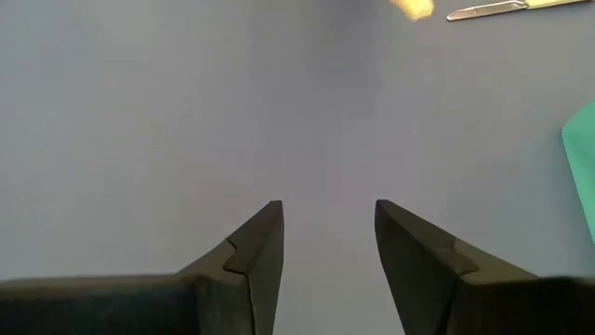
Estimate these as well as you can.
the spot at pixel <218, 105> distance from viewpoint:
25 cm
the spot at pixel <178, 20> distance from lens:
29 cm
est. distance the spot at pixel <218, 105> to the spot at pixel <569, 178>:
29 cm
